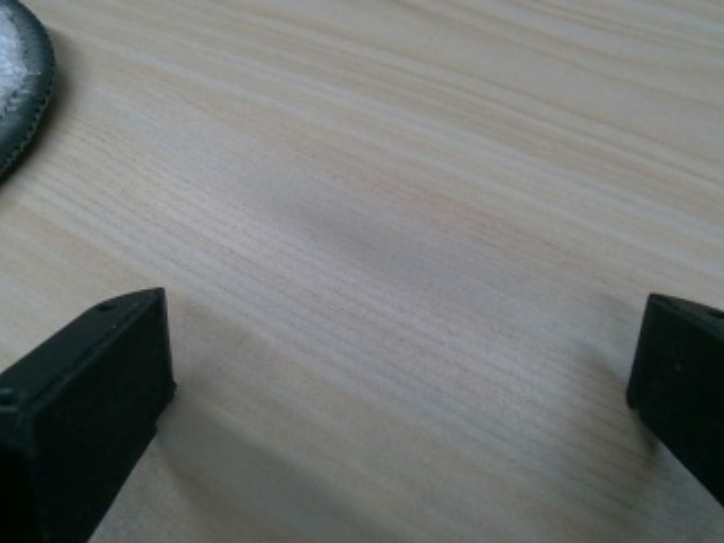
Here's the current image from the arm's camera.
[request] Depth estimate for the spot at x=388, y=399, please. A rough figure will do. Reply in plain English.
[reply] That's 0.10 m.
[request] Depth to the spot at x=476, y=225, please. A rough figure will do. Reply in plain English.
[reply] Its depth is about 0.12 m.
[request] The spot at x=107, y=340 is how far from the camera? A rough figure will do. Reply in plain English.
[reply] It's roughly 0.07 m from the lens.
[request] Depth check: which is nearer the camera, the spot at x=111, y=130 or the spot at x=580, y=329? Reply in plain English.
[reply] It looks like the spot at x=580, y=329 is nearer.
